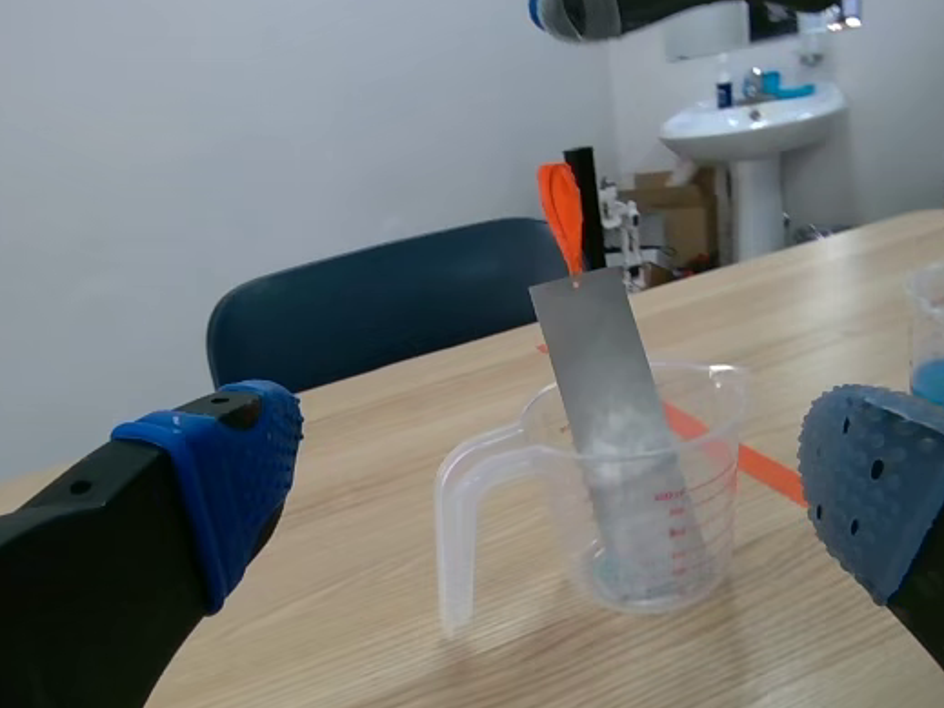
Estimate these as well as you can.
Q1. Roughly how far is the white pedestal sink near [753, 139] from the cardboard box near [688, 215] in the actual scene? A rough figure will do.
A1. 0.38 m

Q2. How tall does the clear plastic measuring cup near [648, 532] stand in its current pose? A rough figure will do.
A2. 0.09 m

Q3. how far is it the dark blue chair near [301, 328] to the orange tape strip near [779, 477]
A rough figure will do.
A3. 0.54 m

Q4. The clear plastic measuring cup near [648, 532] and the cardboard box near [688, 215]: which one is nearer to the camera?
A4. The clear plastic measuring cup

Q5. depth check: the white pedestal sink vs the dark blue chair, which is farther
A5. The white pedestal sink

